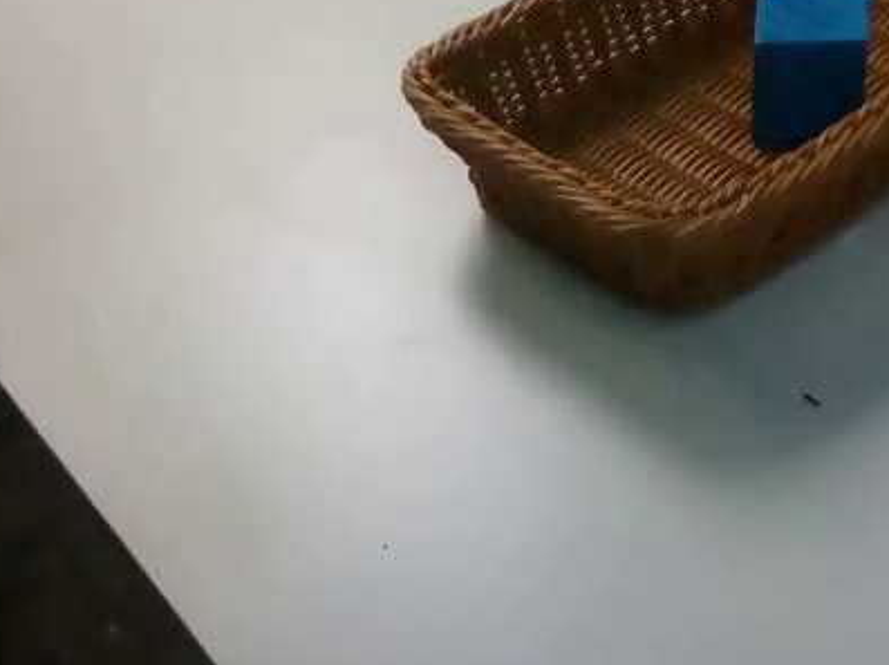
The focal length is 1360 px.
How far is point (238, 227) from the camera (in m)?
0.669
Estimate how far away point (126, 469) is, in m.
0.564
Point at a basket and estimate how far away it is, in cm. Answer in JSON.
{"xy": [590, 101], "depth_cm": 68.2}
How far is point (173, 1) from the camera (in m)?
0.826
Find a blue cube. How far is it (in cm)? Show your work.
Pixel: (813, 27)
Edge pixels: (755, 66), (865, 66)
Span in pixels = 865 − 755 = 110 px
Physical span ≈ 4.7 cm
Depth = focal length × physical span / span in pixels = 1360 × 4.7 / 110 = 58.1 cm
